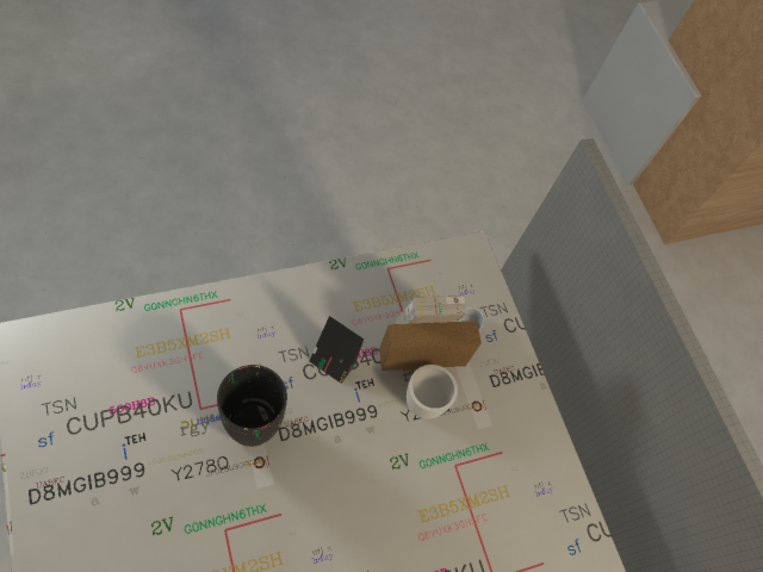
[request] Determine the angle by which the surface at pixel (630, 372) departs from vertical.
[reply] 0 degrees
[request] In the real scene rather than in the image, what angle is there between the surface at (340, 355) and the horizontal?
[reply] 69 degrees
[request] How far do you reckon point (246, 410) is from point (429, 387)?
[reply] 25 centimetres
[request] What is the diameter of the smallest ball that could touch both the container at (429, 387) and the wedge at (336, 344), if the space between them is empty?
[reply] 8 centimetres
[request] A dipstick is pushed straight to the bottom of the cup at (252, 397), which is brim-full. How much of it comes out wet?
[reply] 11 centimetres
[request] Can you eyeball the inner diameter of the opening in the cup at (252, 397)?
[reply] 8 centimetres
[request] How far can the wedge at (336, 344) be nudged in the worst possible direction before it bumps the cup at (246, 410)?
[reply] 9 centimetres
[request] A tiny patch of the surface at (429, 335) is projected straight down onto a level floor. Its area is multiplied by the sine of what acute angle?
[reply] 90 degrees
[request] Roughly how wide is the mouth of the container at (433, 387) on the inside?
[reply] 6 centimetres
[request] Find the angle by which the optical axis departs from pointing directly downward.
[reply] 29 degrees
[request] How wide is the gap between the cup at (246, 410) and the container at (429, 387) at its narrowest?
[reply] 17 centimetres
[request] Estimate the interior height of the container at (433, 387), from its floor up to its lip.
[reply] 4 centimetres
